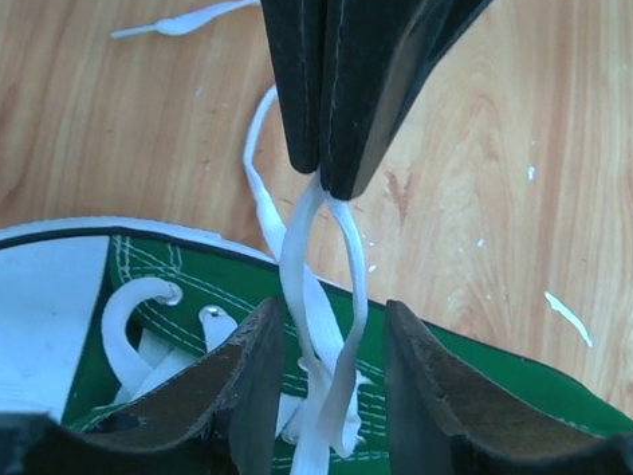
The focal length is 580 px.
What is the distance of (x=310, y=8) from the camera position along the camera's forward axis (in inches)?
3.15

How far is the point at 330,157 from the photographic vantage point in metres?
0.10

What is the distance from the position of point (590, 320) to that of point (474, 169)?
0.297 feet

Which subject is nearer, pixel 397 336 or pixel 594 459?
pixel 594 459

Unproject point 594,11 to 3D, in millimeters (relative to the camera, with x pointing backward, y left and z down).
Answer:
(-310, -152, -123)

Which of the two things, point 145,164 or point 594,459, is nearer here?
point 594,459

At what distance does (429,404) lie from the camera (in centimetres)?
8.4

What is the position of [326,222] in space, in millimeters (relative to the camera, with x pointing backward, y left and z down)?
(-248, -5, -7)

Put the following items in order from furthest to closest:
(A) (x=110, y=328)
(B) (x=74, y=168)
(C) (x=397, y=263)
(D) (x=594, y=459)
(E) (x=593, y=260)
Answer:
(E) (x=593, y=260) > (C) (x=397, y=263) > (B) (x=74, y=168) > (A) (x=110, y=328) > (D) (x=594, y=459)

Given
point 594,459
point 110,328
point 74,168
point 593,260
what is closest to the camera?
point 594,459

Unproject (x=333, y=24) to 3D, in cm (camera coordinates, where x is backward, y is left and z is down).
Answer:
(-7.9, -0.2, -2.9)

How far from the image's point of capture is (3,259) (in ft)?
0.59

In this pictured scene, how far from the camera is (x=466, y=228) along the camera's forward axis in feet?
0.86

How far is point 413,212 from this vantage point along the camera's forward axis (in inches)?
10.17

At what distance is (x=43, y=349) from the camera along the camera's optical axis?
172mm

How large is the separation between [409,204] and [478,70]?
8.1 cm

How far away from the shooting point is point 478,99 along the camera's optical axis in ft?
0.92

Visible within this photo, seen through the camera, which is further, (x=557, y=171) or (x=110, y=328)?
(x=557, y=171)

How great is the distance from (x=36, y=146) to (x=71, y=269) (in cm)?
6.9

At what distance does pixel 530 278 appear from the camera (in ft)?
0.87

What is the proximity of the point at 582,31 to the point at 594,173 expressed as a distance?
0.262ft

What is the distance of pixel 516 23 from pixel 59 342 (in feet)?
0.85
